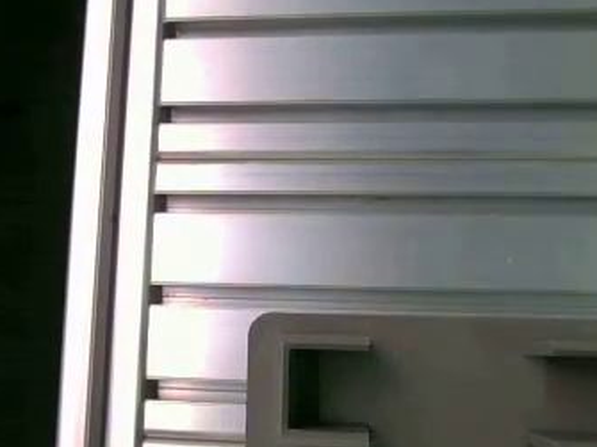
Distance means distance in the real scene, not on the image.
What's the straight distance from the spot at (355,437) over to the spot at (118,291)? That's roughly 11.2 cm.
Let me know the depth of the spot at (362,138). Close to 29.6 cm.
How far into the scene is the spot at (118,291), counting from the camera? The depth is 28.7 cm.
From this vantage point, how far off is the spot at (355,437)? Somewhere near 25.4 cm.
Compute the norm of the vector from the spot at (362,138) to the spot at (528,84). Best guess: 7.4 cm.
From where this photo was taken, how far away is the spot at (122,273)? It's about 28.8 cm away.
